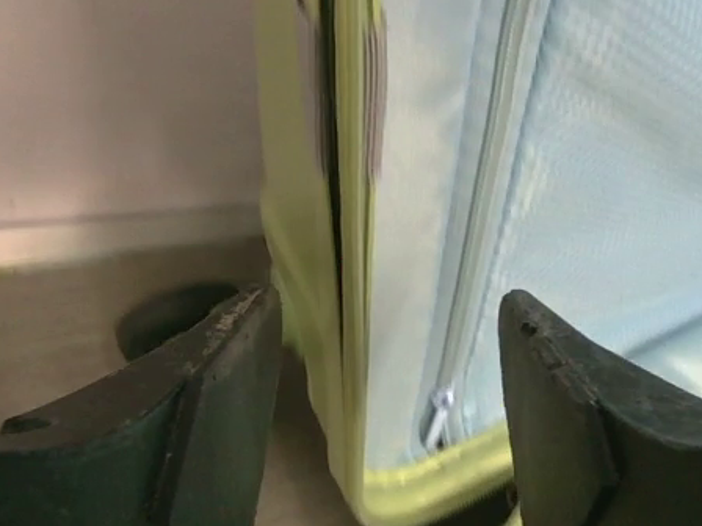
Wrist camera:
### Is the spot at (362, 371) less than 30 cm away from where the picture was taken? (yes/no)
Yes.

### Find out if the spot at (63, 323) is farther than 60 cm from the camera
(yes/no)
No.

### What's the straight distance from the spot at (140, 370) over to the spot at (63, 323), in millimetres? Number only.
259

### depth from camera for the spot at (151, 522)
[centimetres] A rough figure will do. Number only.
7

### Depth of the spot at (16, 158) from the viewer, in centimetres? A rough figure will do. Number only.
31

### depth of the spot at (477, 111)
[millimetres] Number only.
152

